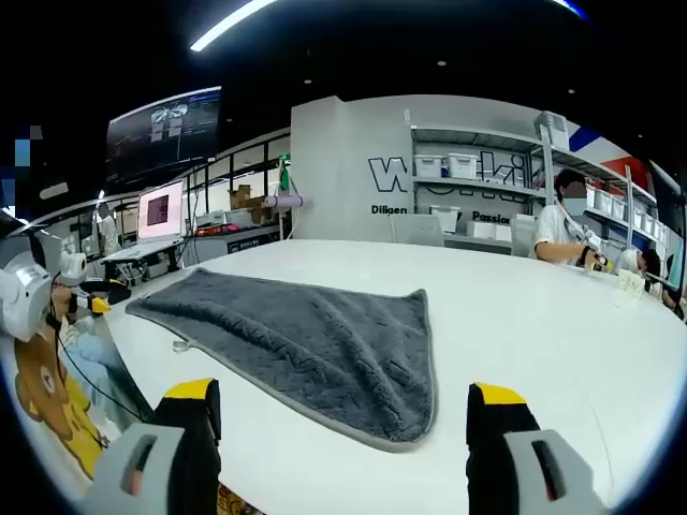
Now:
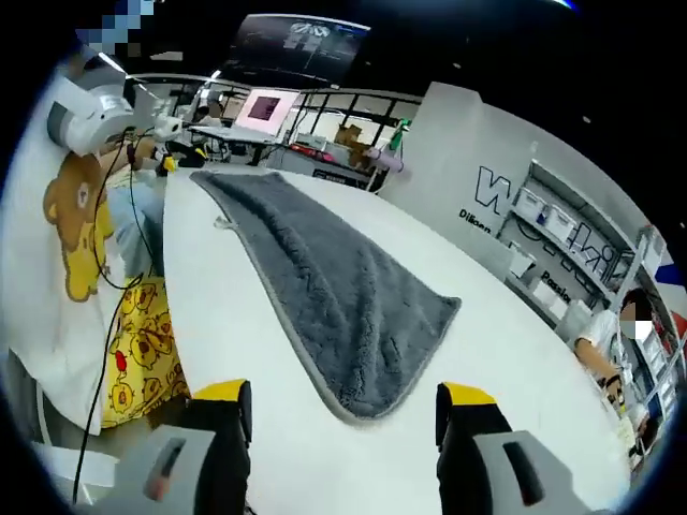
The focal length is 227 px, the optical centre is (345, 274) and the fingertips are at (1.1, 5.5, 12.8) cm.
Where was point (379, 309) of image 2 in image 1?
[364, 344]
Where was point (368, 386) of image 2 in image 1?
[403, 413]
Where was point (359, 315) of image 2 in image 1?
[352, 360]
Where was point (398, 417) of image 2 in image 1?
[443, 418]
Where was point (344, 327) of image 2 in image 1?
[347, 379]
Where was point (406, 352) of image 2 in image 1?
[410, 364]
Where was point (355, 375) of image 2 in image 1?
[387, 413]
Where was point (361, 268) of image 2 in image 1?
[325, 317]
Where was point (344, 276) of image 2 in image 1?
[315, 333]
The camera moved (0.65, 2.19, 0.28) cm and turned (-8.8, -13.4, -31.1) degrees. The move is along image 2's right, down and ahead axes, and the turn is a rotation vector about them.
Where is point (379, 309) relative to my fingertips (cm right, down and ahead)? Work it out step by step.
Match in image 1: (364, 344)
Lens distortion: too large to triangulate
Depth ≈ 28.2 cm
Right of the camera = (x - centre x) × depth / focal length = (379 - 345) × 28.2 / 227 = 4.2 cm
Down from the camera = (y - centre y) × depth / focal length = (309 - 274) × 28.2 / 227 = 4.3 cm
Offset = (right, down, depth) - fingertips = (4.2, 4.3, 28.2) - (1.1, 5.5, 12.8) = (3.1, -1.2, 15.4) cm
Between the fingers? no
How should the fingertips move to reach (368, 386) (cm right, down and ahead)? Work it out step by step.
Match in image 1: (403, 413)
Lens distortion: too large to triangulate
Depth ≈ 18.1 cm
Right of the camera ≈ 2.1 cm
Down from the camera ≈ 9.8 cm
Offset = (right, down, depth) - fingertips = (2.1, 9.8, 18.1) - (1.1, 5.5, 12.8) = (1.0, 4.3, 5.3) cm
Between the fingers? no
